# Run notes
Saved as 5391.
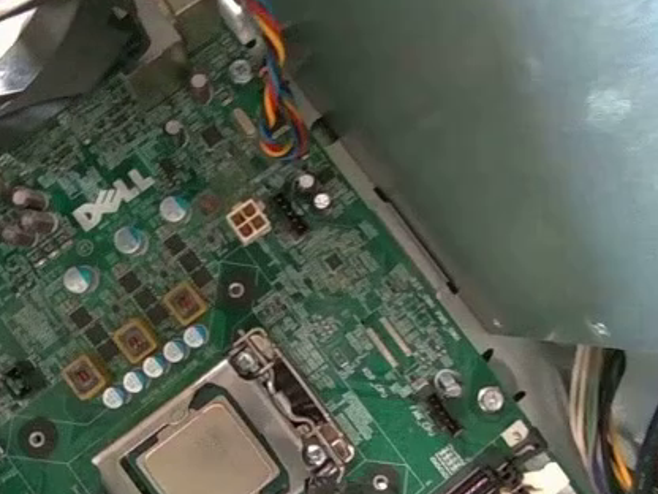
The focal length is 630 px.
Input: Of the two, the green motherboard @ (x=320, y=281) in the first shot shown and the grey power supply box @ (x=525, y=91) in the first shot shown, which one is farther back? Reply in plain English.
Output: The green motherboard, by depth.
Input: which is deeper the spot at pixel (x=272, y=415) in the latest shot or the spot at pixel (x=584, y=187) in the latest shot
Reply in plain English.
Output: I'd go with the spot at pixel (x=272, y=415) in the latest shot.
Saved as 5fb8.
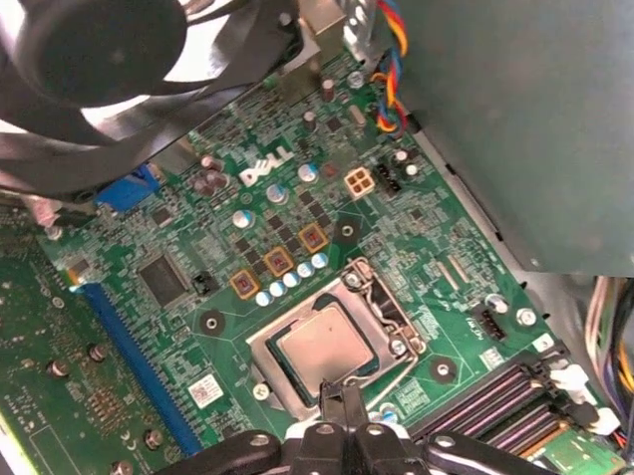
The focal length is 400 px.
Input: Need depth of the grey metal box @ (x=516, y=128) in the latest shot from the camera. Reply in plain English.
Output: About 4.8 in.
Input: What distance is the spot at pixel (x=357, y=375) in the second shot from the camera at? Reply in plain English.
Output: Depth: 6.7 in.
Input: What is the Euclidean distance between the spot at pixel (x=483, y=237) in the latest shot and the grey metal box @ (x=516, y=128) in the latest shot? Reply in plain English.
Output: About 2.5 in, straight-line.
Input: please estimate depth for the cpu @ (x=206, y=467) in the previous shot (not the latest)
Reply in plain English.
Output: Close to 7.1 in.
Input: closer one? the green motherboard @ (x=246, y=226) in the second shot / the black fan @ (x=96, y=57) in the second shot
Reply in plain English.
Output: I'd say the black fan.
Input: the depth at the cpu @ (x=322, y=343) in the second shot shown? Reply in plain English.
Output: Maybe 6.7 in.
